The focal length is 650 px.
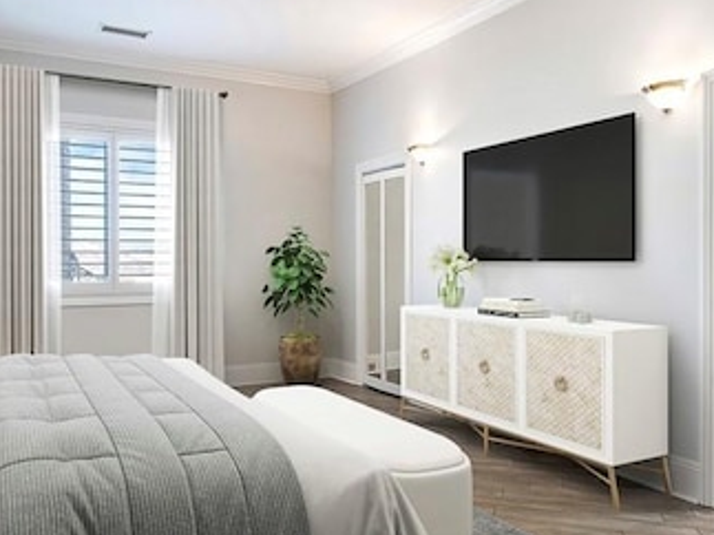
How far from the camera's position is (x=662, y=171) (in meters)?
3.27

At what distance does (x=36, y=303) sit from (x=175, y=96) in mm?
2050

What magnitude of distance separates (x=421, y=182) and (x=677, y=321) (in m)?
2.36

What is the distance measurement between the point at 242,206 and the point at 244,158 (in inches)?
17.6

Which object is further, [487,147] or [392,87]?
[392,87]

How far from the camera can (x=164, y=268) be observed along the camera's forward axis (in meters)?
5.51

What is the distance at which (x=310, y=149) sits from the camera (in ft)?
20.6

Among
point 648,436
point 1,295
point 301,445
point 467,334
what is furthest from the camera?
point 1,295

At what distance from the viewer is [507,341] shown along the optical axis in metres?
3.56

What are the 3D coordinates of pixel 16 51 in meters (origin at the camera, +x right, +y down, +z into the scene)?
(-2.66, -1.68, 5.03)

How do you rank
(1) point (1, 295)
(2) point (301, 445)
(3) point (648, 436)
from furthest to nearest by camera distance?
(1) point (1, 295) → (3) point (648, 436) → (2) point (301, 445)

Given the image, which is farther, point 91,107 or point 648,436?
point 91,107

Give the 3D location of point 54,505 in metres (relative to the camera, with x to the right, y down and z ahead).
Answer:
(-0.61, 0.48, 1.31)

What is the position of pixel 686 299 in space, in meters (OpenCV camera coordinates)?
(1.58, 0.15, 3.15)

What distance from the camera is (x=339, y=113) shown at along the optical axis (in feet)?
20.5

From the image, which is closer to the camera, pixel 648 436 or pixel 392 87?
pixel 648 436

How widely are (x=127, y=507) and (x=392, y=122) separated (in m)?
4.45

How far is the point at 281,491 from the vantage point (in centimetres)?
151

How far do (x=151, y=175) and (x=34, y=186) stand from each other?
37.1 inches

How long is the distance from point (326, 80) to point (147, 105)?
1.72 m

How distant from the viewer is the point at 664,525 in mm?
2835

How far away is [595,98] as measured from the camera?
360 centimetres

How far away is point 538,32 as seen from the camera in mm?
3934
